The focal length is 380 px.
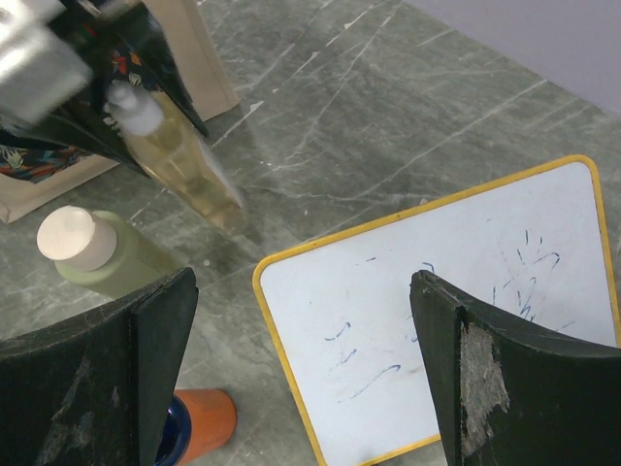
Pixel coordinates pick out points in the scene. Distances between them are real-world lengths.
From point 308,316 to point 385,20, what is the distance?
18.79 inches

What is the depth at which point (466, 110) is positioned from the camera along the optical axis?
500mm

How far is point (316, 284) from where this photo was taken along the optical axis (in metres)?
0.303

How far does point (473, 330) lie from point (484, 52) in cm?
55.3

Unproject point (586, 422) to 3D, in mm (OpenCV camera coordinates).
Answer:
(42, 30, 59)

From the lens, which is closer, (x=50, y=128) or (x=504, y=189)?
(x=50, y=128)

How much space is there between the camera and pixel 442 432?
0.114 metres

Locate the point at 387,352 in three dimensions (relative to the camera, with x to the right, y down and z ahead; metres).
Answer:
(0.059, 0.103, 0.321)

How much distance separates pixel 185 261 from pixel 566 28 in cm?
53.0

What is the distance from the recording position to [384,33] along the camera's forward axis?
1.836ft

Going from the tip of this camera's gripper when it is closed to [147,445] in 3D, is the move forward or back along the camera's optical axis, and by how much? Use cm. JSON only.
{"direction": "back", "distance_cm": 4.5}

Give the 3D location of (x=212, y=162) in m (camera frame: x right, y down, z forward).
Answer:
(-0.089, -0.057, 0.322)

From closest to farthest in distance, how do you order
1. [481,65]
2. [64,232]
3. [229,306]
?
1. [64,232]
2. [229,306]
3. [481,65]

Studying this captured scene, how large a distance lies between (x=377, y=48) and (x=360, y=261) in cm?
38.3

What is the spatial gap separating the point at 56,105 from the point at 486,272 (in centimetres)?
31.3

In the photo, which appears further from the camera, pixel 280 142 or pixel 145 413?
pixel 280 142

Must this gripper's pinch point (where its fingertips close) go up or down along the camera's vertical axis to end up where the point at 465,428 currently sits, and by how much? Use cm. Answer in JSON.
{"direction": "down", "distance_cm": 3.5}

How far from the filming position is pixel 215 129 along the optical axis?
0.518m

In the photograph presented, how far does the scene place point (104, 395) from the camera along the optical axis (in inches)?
3.20

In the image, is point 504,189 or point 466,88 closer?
point 504,189

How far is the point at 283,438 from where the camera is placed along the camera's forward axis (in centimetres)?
37.5

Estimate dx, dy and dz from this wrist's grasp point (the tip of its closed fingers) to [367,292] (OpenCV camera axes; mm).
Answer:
(43, 34, 160)

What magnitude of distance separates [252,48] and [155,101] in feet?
1.140

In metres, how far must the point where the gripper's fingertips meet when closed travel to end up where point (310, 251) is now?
0.148

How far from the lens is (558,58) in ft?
1.578

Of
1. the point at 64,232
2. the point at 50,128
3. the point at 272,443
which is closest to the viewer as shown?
the point at 50,128

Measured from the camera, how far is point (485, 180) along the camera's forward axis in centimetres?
46.1
